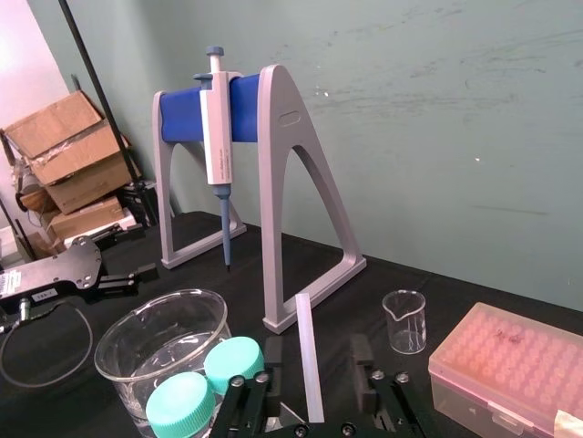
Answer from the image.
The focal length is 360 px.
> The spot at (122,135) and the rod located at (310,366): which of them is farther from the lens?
the spot at (122,135)
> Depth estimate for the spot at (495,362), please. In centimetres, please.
25.3 centimetres
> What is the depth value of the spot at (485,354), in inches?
10.2 inches
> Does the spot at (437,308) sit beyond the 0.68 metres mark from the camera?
no
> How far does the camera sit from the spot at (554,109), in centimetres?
50.3 centimetres
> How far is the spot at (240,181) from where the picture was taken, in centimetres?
118.8 centimetres
